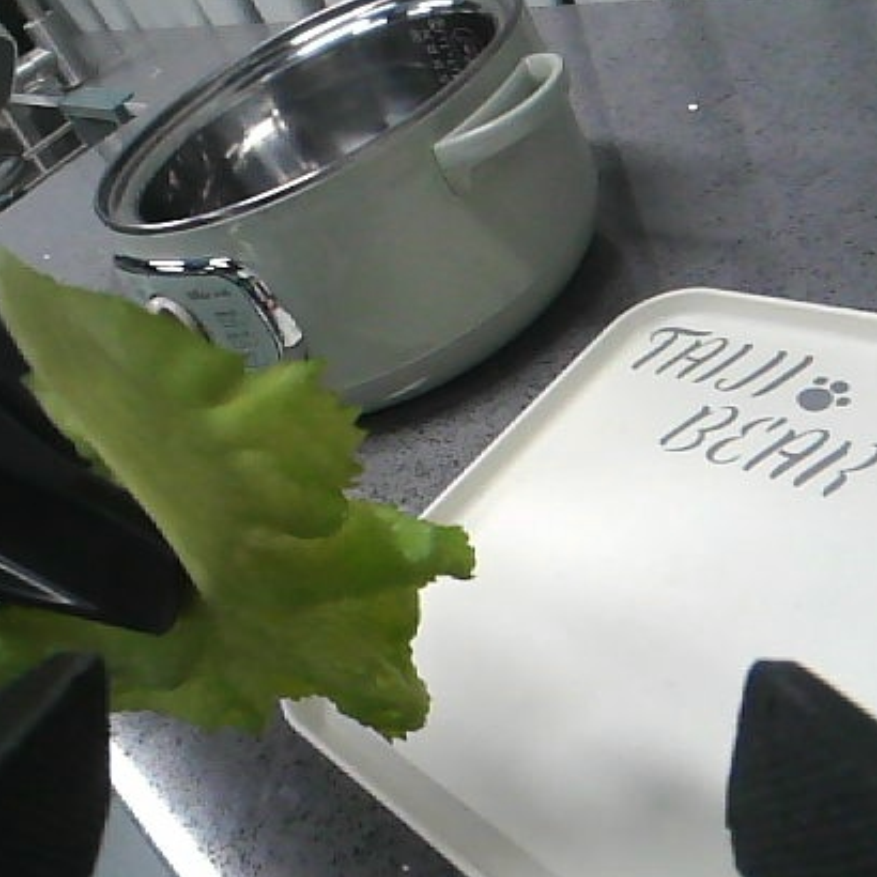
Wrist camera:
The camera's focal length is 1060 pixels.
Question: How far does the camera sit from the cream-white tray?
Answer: ~14.6 inches

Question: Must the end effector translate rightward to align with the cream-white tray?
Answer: yep

